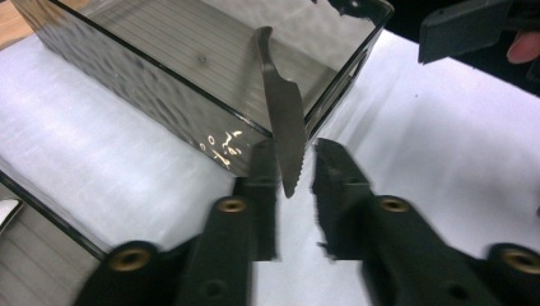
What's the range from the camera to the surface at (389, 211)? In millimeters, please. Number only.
69
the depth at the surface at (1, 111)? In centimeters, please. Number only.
21.3
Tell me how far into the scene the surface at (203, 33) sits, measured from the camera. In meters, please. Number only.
0.278
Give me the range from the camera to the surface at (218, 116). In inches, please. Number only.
6.0
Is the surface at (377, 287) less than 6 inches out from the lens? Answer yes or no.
Yes.
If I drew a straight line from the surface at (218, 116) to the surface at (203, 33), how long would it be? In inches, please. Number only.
6.5
